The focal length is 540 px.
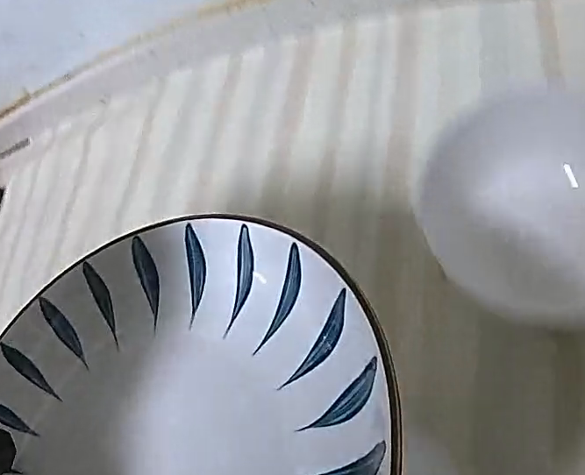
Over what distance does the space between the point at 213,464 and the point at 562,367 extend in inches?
6.30

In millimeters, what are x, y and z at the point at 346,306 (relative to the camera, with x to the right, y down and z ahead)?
(15, 19, 152)

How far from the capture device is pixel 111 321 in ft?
0.677

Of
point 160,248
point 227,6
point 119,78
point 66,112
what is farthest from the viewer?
point 66,112

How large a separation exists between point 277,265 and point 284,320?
1.8 centimetres

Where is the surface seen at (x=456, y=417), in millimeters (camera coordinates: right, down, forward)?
(76, 83, 234)

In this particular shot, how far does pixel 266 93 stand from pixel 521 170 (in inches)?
8.00

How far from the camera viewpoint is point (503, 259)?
0.257 metres

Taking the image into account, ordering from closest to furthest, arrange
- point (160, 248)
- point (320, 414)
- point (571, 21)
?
point (320, 414) < point (160, 248) < point (571, 21)

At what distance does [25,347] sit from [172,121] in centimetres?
27.6

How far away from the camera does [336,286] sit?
6.12 inches

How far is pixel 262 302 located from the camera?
17.9 cm

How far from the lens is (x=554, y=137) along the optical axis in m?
0.243

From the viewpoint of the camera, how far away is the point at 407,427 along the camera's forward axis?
0.798ft

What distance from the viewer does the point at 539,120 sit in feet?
0.783

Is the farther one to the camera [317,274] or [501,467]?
[501,467]

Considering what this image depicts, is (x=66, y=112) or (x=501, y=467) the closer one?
(x=501, y=467)

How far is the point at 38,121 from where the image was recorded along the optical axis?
0.551m

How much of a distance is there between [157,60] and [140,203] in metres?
0.140

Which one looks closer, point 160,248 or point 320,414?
point 320,414

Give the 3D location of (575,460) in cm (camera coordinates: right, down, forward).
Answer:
(12.4, 9.4, 19.9)

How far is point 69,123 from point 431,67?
38.1cm

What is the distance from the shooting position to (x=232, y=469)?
0.173 metres
